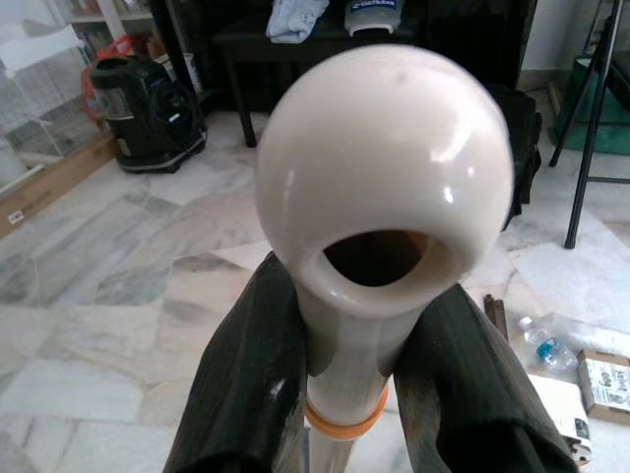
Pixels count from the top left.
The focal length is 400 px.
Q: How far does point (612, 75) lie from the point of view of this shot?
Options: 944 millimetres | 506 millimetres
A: 944 millimetres
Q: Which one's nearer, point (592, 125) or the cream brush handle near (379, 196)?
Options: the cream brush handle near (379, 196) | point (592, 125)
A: the cream brush handle near (379, 196)
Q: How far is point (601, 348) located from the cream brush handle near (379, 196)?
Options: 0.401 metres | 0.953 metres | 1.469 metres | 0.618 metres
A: 0.953 metres
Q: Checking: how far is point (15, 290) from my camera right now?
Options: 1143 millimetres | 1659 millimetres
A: 1143 millimetres
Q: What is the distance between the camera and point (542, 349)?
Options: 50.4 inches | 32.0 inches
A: 32.0 inches
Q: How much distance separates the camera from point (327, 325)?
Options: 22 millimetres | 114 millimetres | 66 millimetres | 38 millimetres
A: 66 millimetres
